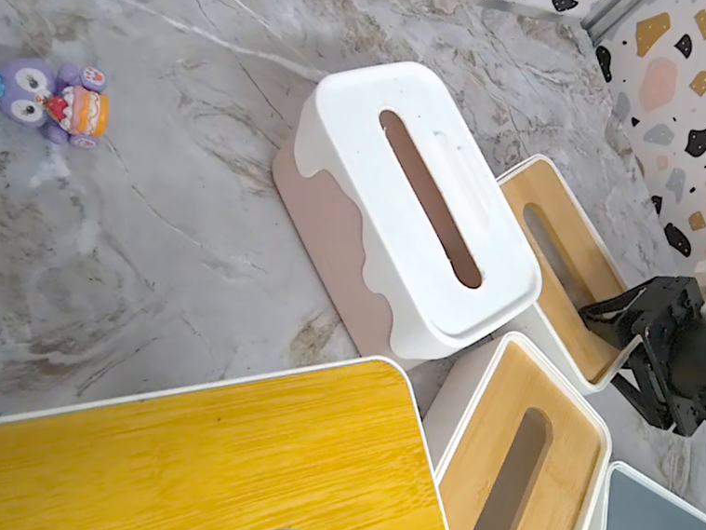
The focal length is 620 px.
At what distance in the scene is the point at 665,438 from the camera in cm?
59.7

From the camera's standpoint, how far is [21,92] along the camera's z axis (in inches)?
14.98

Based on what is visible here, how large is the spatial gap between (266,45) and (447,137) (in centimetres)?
17.3

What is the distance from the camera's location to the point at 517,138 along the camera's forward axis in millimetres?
650

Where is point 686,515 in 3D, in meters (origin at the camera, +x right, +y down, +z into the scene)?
(0.278, 0.195, 0.490)

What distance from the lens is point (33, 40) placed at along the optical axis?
0.426 meters

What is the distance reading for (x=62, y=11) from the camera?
44.4 centimetres

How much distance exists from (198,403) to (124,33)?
1.130ft

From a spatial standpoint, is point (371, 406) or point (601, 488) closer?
point (371, 406)

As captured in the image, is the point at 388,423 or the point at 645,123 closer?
the point at 388,423

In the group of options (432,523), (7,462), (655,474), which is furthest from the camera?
(655,474)

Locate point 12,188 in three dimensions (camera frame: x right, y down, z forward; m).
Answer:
(-0.195, -0.040, 0.385)

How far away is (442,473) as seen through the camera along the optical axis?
387 mm

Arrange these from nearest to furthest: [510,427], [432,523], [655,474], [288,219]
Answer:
[432,523]
[510,427]
[288,219]
[655,474]

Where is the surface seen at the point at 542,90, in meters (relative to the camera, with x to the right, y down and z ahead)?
(0.220, -0.183, 0.706)

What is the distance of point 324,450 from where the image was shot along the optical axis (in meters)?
0.212

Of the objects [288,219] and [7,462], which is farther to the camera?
[288,219]

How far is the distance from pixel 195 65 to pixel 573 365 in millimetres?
360

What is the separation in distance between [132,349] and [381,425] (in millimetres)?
211

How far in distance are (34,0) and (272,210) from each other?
7.73 inches

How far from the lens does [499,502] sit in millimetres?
408

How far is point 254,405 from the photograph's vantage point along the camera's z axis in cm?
20.5

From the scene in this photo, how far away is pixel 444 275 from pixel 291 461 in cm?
22.5
